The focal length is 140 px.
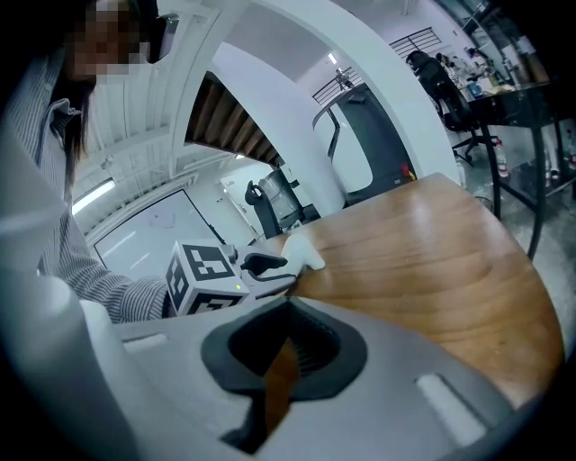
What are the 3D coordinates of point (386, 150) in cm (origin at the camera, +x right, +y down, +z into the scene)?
(78.9, -63.1, 86.7)

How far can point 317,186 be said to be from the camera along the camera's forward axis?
1.233 metres

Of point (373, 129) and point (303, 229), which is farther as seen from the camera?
point (373, 129)

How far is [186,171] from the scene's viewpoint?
7.879 feet

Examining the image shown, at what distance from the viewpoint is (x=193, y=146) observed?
6.652ft

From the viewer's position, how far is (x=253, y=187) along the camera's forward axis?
1057 millimetres

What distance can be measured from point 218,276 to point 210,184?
3934 mm

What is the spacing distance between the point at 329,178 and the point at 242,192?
303.2 cm

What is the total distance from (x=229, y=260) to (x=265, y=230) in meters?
1.014

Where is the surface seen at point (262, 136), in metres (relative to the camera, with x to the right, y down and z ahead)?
(-0.511, -1.805, 2.327)

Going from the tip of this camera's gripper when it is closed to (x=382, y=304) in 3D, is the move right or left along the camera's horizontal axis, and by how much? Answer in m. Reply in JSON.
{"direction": "right", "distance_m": 0.120}

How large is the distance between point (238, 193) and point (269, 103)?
114.54 inches

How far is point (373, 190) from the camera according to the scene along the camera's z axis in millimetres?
1090

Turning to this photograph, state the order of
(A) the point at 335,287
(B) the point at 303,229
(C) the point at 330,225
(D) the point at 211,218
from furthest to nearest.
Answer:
(D) the point at 211,218
(B) the point at 303,229
(C) the point at 330,225
(A) the point at 335,287

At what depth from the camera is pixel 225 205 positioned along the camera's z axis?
3.425 m

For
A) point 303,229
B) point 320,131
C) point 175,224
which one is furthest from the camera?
point 320,131

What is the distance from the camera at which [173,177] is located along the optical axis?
2203 mm

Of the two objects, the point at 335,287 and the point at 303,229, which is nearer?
the point at 335,287

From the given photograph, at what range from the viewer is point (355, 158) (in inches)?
41.15

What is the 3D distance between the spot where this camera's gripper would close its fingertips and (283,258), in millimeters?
166

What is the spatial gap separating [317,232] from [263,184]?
2231 millimetres

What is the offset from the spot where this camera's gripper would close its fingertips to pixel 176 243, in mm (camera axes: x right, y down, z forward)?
(-116, -37, 19)

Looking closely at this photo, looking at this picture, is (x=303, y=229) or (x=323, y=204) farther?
(x=323, y=204)

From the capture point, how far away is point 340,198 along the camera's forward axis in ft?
5.130

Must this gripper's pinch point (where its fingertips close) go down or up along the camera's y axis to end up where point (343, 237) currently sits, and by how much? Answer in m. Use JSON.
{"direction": "up", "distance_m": 0.032}

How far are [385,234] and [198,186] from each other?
3921 millimetres

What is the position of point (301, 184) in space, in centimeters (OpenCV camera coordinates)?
(12.3, -41.6, 122.0)
